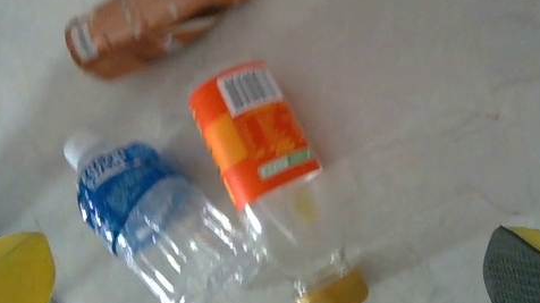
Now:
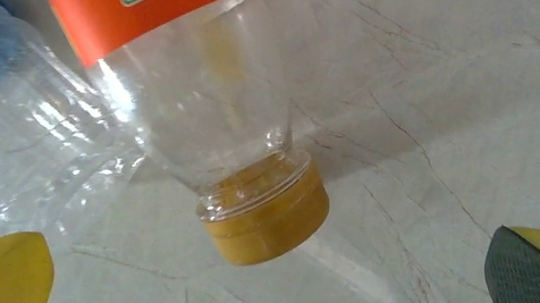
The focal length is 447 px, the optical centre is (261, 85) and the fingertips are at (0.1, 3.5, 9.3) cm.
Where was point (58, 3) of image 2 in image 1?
[228, 177]
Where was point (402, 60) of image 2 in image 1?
[407, 208]
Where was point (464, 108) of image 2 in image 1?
[448, 236]
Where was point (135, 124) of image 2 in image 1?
[261, 242]
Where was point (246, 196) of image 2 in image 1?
[320, 281]
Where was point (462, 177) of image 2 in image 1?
[452, 281]
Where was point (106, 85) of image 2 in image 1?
[248, 218]
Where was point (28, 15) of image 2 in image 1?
[194, 180]
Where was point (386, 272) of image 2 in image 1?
out of view
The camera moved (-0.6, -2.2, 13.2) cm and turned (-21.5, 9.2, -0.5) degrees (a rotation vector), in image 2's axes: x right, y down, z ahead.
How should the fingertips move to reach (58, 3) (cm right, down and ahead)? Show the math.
Match in image 1: (228, 177)
Lens distortion: small
With the camera's turn undone = (228, 177) rotated by (21.5, -9.2, 0.5) degrees = (154, 6)
Shift in x = 154 - 58 = 96 px
Pixels from centre = 154 - 261 = -107 px
Depth = (focal length · move right - pixels from centre · move ahead) / shift = (447 · (-0.6) - (-107) · 13.2) / 96 = (-268.2 - (-1412.4)) / 96 = 1144.2 / 96 = 11.9 cm
Right of the camera = (x - centre x) · depth / focal length = (58 - 261) · 11.9 / 447 = -5.4 cm
Down from the camera = (y - centre y) · depth / focal length = (3 - 85) · 11.9 / 447 = -2.2 cm
Offset = (right, down, depth) - fingertips = (-5.4, -2.2, 11.9) - (0.1, 3.5, 9.3) = (-5.5, -5.7, 2.6) cm
Between the fingers? no
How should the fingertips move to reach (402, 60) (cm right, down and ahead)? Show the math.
Match in image 1: (407, 208)
Lens distortion: small
With the camera's turn undone = (407, 208) rotated by (21.5, -9.2, 0.5) degrees = (327, 36)
Shift in x = 327 - 402 = -75 px
Pixels from centre = 327 - 261 = 66 px
Depth = (focal length · move right - pixels from centre · move ahead) / shift = (447 · (-0.6) - 66 · 13.2) / (-75) = (-268.2 - 871.2) / (-75) = -1139.4 / (-75) = 15.2 cm
Right of the camera = (x - centre x) · depth / focal length = (402 - 261) · 15.2 / 447 = 4.8 cm
Down from the camera = (y - centre y) · depth / focal length = (60 - 85) · 15.2 / 447 = -0.9 cm
Offset = (right, down, depth) - fingertips = (4.8, -0.9, 15.2) - (0.1, 3.5, 9.3) = (4.7, -4.4, 5.9) cm
Between the fingers? no
